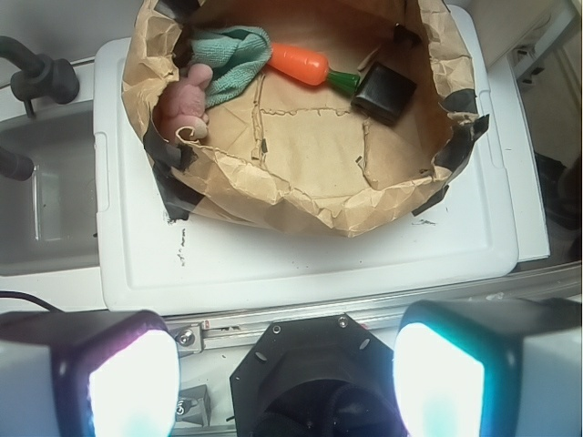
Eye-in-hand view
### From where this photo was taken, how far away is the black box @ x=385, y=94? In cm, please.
Maybe 27.6 cm.

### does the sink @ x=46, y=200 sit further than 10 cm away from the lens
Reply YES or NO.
YES

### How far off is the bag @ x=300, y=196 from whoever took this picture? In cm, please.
About 17.7 cm from the camera.

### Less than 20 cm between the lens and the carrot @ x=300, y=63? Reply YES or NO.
NO

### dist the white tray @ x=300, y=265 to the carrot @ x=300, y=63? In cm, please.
I get 19.5 cm.

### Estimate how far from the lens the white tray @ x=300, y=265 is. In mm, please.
Its depth is about 294 mm.

